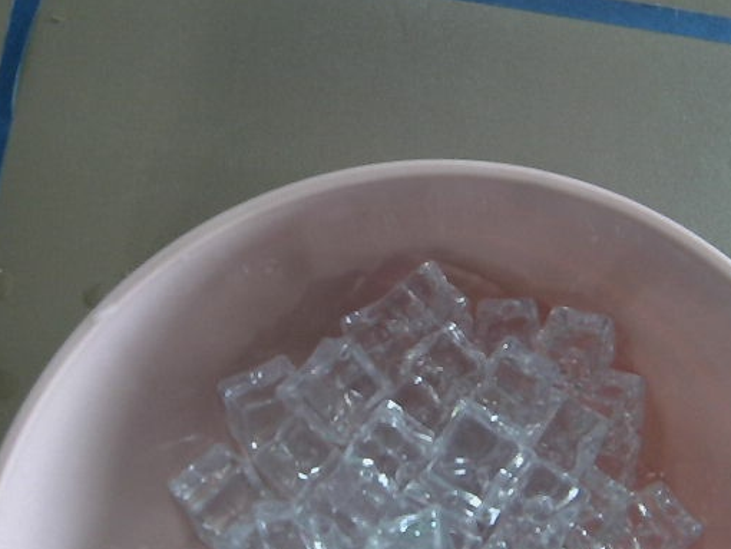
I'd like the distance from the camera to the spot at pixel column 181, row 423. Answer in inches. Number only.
7.9
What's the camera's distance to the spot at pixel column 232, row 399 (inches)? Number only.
8.1
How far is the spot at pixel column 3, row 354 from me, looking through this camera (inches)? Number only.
9.6
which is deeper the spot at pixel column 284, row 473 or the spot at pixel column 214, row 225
spot at pixel column 284, row 473
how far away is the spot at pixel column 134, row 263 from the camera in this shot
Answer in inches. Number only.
9.7
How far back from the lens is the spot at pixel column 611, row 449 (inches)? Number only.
7.8
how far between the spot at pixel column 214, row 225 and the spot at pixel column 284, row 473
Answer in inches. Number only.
3.4
